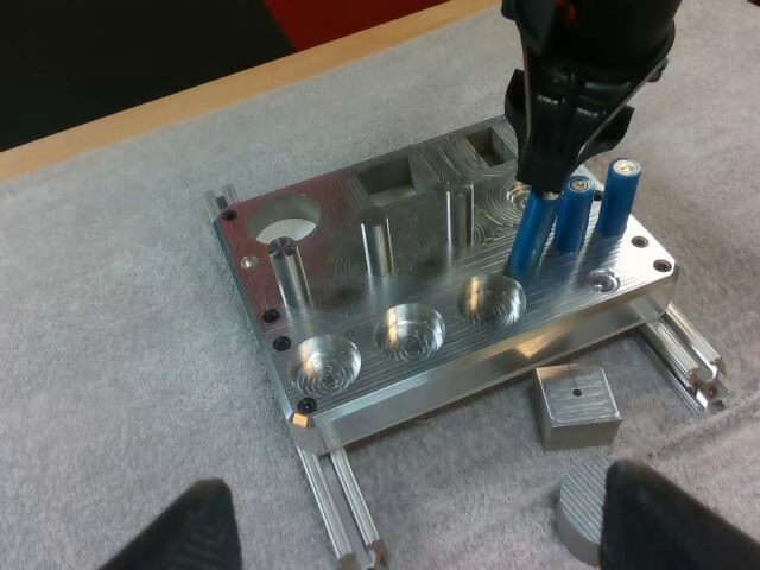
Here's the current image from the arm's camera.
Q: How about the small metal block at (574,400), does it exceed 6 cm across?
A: No
